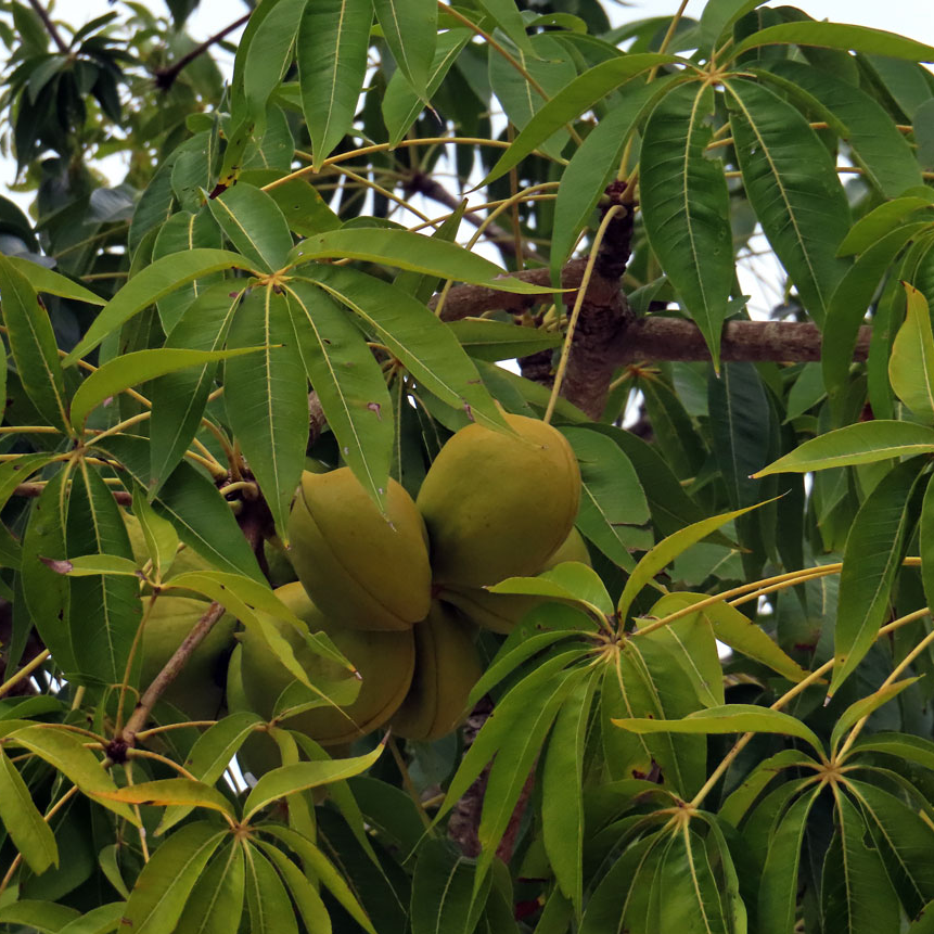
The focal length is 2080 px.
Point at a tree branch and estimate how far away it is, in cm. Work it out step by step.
Position in the image: (168, 673)
Endpoints: (120, 742), (218, 604)
Apparent span = √((218 - 120)² + (742 - 604)²) = 169 px
True span ≈ 8.1 cm
Depth = focal length × true span / apparent span = 2080 × 8.1 / 169 = 99.7 cm
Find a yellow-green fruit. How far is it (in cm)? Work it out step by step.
Position in the image: (355, 645)
Endpoints: (240, 659), (409, 686)
Apparent span = √((409 - 240)² + (686 - 659)²) = 171 px
True span ≈ 9.0 cm
Depth = focal length × true span / apparent span = 2080 × 9.0 / 171 = 109.5 cm
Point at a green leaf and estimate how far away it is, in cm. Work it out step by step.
Position in the image: (688, 207)
Endpoints: (673, 90), (714, 366)
Apparent span = √((714 - 673)² + (366 - 90)²) = 279 px
True span ≈ 13.9 cm
Depth = focal length × true span / apparent span = 2080 × 13.9 / 279 = 103.6 cm
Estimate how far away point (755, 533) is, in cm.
141.9
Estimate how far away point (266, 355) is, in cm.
97.9
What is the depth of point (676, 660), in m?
0.966
